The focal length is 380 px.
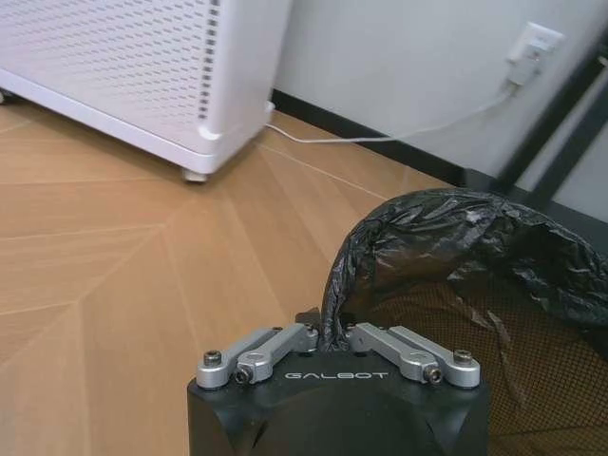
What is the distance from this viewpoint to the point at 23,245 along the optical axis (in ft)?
1.81

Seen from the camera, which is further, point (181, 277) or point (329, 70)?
point (329, 70)

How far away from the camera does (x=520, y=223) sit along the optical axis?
0.23 metres

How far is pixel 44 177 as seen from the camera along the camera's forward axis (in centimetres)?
66.8

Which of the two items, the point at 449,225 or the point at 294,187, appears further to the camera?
the point at 294,187

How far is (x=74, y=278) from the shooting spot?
535 mm

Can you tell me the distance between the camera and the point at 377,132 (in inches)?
42.54

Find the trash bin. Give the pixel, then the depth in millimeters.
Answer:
(456, 275), 250 millimeters

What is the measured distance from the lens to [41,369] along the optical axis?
0.44m

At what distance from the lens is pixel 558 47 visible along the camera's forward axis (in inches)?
33.05

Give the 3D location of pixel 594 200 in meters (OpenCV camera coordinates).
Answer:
(0.778, -0.089, 0.998)

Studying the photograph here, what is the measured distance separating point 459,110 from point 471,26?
7.82 inches

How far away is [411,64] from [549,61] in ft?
1.02

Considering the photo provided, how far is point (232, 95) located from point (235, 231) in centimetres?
24.4

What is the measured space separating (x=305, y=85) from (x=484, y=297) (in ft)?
3.13

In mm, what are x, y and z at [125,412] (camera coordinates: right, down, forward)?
(-207, 207, 427)

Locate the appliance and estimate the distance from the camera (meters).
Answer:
(143, 66), 0.616 meters

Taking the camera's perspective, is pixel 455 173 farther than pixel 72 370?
Yes

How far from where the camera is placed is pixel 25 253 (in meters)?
0.54
